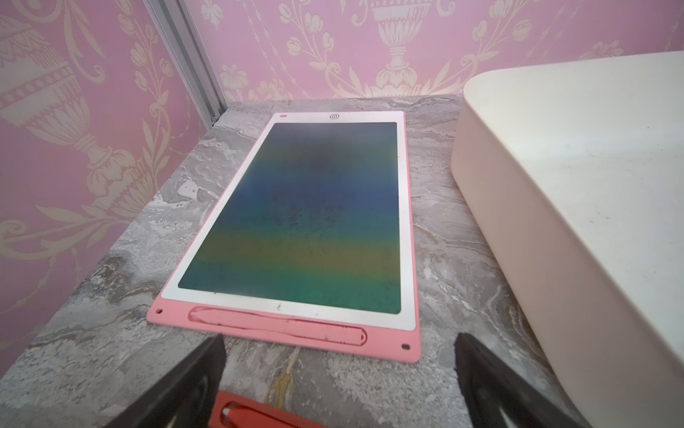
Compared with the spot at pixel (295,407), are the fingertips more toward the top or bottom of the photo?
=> top
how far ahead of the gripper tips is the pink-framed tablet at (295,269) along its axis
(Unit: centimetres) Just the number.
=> 8.3
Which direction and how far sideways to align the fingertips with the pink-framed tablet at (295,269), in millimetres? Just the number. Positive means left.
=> +33
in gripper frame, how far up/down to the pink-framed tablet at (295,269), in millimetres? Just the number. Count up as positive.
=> -33
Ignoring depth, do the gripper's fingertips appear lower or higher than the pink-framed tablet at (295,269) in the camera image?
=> lower
